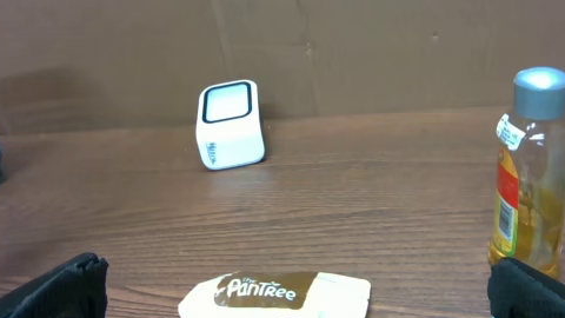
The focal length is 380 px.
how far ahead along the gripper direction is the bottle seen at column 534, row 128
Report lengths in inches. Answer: approximately 5.9 in
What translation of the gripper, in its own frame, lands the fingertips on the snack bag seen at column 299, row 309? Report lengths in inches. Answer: left: 0.2 in, down: 5.8 in, forward: 4.6 in
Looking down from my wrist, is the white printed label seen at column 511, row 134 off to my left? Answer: nope
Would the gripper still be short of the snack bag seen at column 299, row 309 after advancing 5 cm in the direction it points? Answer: yep
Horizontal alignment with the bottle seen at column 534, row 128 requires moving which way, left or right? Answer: right
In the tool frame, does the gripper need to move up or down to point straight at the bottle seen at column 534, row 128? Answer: down
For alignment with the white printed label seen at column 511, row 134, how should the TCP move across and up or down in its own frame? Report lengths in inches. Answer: right: 5.3 in, down: 1.3 in
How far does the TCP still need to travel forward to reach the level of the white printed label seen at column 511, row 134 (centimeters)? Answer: approximately 15.7 cm
